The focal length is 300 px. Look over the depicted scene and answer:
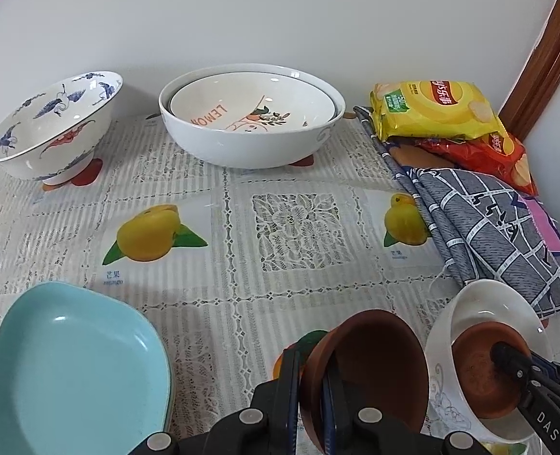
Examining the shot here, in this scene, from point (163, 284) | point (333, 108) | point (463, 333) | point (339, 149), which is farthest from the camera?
point (339, 149)

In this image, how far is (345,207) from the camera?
0.916 feet

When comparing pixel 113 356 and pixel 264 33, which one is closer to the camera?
pixel 113 356

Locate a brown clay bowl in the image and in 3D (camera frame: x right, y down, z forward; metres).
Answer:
[375, 372], at (0.042, 0.064, 0.116)

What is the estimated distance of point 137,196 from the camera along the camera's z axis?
26.6 centimetres

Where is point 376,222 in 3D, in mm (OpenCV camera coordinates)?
(93, -6, 280)

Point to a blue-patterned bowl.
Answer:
(52,131)

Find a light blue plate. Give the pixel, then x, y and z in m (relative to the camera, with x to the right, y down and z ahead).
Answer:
(66, 382), at (-0.146, 0.092, 0.140)

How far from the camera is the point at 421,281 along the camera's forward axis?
242mm

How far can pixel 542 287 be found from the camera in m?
0.171

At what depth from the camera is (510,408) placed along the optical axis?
12.4 cm

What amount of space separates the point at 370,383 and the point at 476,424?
7.9 cm

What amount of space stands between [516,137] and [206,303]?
66.1 cm

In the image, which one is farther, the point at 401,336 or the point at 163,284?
the point at 163,284

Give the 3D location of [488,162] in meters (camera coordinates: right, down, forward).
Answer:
(0.291, -0.108, 0.343)

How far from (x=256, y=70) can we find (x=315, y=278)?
288mm

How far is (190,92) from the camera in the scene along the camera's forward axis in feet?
1.044

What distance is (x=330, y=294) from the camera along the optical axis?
0.730 ft

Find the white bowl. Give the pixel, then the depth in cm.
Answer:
(445,358), 14.0 cm

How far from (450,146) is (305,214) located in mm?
255

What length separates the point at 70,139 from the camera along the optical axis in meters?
0.221
